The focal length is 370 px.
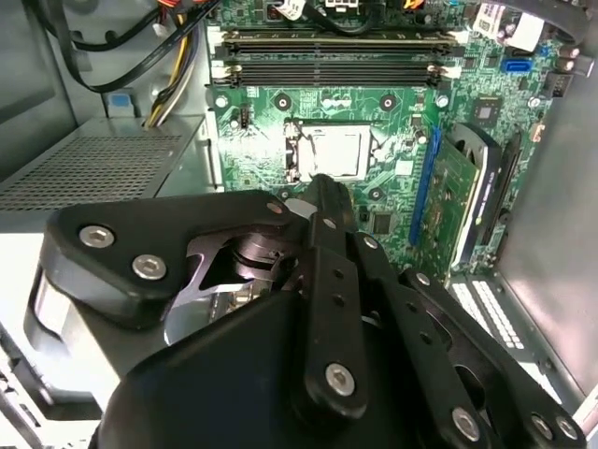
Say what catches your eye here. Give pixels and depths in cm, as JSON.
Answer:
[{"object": "cpu", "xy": [335, 152], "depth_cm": 27.9}, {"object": "expansion card", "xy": [467, 206], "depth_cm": 23.0}]

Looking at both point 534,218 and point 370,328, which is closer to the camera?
point 370,328

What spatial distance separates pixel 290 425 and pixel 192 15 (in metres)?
0.232

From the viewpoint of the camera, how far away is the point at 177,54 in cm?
23.7

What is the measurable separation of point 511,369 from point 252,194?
86 mm

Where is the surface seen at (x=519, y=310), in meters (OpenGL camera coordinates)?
(0.190, -0.075, -0.313)

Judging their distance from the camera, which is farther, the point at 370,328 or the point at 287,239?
the point at 287,239

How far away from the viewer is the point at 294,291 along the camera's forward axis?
0.303 feet

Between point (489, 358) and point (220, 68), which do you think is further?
point (220, 68)

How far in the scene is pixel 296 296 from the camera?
0.090 meters

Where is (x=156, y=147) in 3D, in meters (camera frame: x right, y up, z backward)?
(-0.089, 0.047, -0.231)

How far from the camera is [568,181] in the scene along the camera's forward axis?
255mm

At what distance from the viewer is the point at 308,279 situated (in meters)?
0.089

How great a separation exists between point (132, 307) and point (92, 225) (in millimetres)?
21

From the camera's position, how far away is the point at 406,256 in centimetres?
34.2

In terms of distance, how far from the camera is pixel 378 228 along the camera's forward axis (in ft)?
1.064

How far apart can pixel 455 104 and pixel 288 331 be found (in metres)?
0.243

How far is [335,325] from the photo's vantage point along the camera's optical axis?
0.075 m
